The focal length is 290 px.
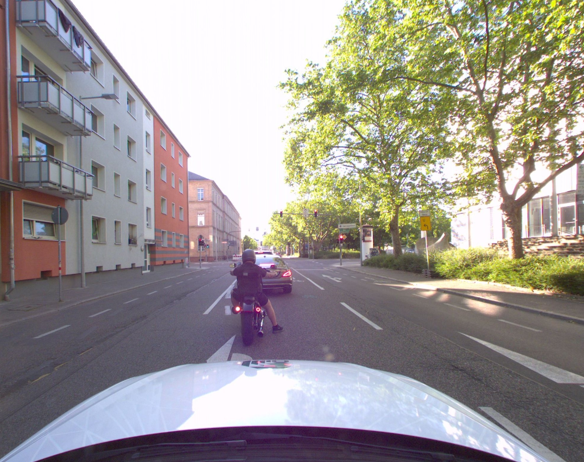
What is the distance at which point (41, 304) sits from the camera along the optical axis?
326 inches

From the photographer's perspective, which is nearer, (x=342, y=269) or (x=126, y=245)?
(x=126, y=245)

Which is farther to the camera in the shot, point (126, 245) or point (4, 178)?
point (126, 245)

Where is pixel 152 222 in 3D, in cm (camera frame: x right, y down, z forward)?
(-1069, -64, 2097)

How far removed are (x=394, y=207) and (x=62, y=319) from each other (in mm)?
18437

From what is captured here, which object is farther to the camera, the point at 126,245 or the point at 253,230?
the point at 253,230

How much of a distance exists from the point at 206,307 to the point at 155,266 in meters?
15.7

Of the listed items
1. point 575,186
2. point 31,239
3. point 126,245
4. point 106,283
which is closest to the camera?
point 575,186

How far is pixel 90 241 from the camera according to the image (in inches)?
515

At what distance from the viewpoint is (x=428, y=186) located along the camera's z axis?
22.4m

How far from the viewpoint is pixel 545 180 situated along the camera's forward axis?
11.6m

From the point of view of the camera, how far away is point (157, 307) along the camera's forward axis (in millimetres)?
8072

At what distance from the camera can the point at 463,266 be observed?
45.1ft

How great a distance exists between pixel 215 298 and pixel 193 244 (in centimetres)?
4020

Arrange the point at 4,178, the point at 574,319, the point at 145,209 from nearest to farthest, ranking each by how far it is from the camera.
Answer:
the point at 574,319, the point at 4,178, the point at 145,209

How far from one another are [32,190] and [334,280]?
13561 mm

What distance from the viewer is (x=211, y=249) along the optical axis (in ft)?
155

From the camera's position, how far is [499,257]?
12577 mm

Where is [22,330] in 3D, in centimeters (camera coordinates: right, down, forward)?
(-597, 215, 564)

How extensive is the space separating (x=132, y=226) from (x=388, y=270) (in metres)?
17.7

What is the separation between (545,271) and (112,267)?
18560 mm

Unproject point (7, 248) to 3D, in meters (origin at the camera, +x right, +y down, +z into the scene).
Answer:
(-9.39, 0.54, 8.54)

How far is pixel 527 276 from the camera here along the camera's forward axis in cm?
1056
